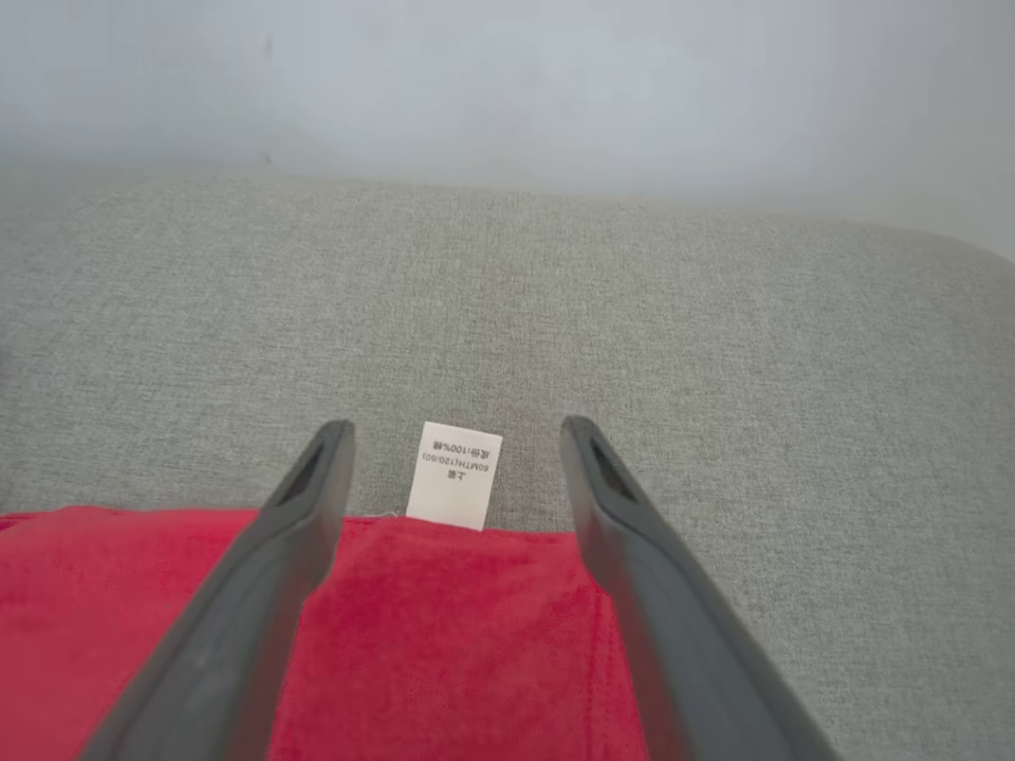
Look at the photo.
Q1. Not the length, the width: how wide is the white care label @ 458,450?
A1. Approx. 2.5 cm.

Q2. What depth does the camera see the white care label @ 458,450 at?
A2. Approx. 16.4 cm.

